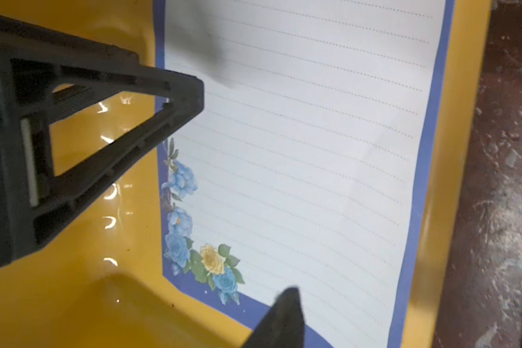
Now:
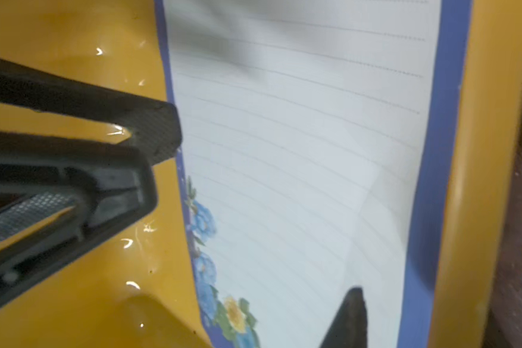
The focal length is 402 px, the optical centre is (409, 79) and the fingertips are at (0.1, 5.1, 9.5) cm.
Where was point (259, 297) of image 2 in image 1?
[242, 240]
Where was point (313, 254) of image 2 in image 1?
[312, 196]
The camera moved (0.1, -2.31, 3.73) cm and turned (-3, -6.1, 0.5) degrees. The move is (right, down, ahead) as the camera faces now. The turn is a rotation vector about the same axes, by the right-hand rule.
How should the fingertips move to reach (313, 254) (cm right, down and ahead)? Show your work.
Same point in image 1: (312, 196)
Lens distortion: small
With the camera's turn undone = (312, 196) rotated by (3, 6.1, -0.5) degrees = (358, 172)
Disparity in y = 172 − 254 = -82 px
Pixels from centre = 172 − 79 = 93 px
Depth = (focal length × move down − pixels from centre × move ahead) / disparity = (402 × (-2.31) − 93 × 3.73) / (-82) = (-928.62 − 346.89) / (-82) = -1275.51 / (-82) = 15.6 cm
Right of the camera ≈ -3.7 cm
Down from the camera ≈ 6.3 cm
From the fingertips = (right, down, depth) − fingertips = (-3.7, 6.3, 15.6) − (0.1, 5.1, 9.5) = (-3.8, 1.2, 6.1) cm
Is that point where the fingertips would close? no
